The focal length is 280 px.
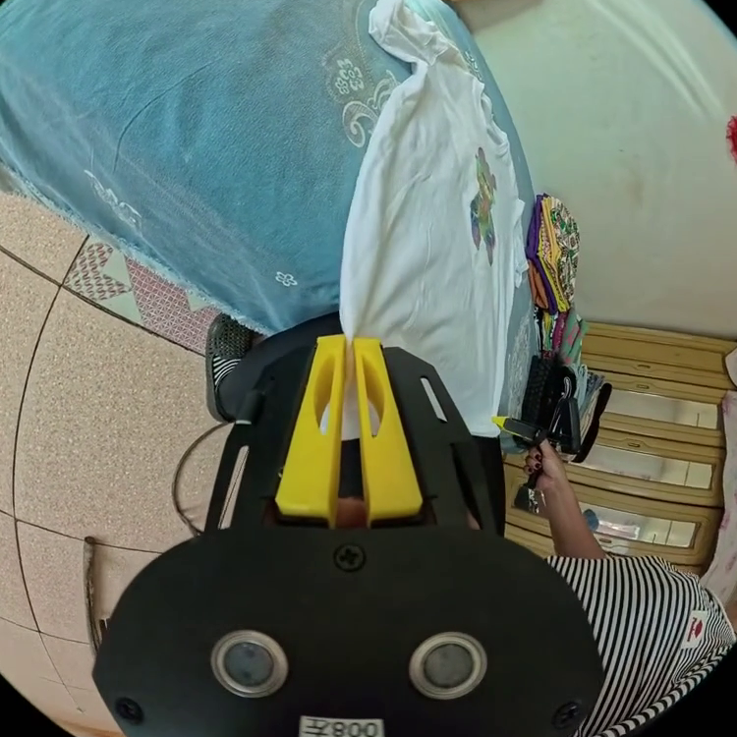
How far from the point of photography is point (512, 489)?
1682mm

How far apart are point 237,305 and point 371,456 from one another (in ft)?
1.311

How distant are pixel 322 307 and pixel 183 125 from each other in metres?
0.217

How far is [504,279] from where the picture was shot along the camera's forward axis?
614 millimetres

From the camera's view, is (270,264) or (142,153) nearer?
(142,153)

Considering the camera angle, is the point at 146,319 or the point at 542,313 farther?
the point at 542,313

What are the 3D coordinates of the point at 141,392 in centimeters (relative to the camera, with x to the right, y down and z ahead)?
(-55.8, 7.0, 54.3)

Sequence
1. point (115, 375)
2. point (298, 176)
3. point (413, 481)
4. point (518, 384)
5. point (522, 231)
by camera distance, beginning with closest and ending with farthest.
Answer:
point (413, 481)
point (298, 176)
point (115, 375)
point (522, 231)
point (518, 384)

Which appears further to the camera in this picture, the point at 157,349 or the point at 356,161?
the point at 157,349

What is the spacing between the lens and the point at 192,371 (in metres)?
0.636

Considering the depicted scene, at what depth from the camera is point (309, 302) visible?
28.7cm

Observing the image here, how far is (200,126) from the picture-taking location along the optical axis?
11.3 cm

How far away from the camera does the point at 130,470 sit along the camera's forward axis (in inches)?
21.12

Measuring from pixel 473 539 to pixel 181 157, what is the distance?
0.237m

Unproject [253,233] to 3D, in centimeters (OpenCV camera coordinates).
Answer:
(-8.9, -10.4, 18.7)

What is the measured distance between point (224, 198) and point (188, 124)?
61 mm

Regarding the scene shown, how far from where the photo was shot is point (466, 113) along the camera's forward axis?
15.13 inches

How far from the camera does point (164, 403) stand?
0.594 m

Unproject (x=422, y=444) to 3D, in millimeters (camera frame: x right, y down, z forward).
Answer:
(16, 22, 78)

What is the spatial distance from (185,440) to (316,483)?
785mm

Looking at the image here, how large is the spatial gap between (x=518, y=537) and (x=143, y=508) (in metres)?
2.039

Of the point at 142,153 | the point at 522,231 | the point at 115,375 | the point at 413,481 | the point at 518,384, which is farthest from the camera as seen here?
the point at 518,384

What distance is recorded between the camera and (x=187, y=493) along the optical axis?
67.3cm
